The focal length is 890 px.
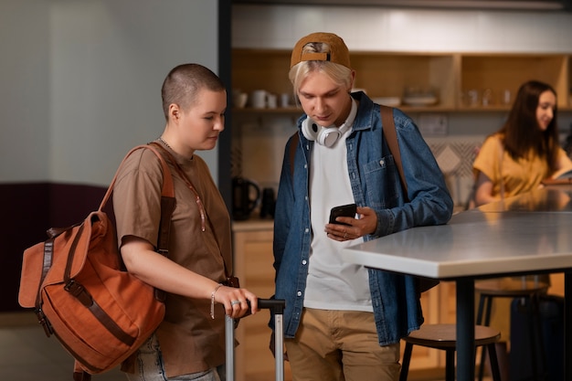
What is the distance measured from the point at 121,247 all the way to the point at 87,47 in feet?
15.4

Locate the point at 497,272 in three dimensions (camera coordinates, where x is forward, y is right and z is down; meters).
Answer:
(1.80, 0.43, 0.17)

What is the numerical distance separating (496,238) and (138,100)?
3.74 meters

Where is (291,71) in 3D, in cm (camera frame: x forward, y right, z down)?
(236, 2, -32)

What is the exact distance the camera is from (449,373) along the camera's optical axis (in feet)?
9.61

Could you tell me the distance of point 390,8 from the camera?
20.1 ft

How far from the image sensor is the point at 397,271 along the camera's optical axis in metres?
1.82

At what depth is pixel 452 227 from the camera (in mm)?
2379

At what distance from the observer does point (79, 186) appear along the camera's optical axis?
6.80 m

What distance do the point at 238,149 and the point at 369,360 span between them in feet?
12.4

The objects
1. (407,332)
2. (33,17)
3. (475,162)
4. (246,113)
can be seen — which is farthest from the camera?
(33,17)

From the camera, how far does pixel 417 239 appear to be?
6.86 ft

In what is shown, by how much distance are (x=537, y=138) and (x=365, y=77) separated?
63.2 inches

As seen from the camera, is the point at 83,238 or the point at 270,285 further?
the point at 270,285

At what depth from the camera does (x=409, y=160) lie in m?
2.35

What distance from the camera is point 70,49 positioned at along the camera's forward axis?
269 inches

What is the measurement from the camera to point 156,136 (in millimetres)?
5328

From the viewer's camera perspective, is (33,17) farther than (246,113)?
Yes

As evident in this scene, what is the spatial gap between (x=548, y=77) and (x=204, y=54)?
2.81m

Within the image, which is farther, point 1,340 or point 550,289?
point 1,340

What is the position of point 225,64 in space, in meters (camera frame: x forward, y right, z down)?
(4.93, -0.34, -0.70)

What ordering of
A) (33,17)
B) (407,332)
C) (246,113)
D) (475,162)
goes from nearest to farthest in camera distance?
(407,332) → (475,162) → (246,113) → (33,17)

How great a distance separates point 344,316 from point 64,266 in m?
0.76
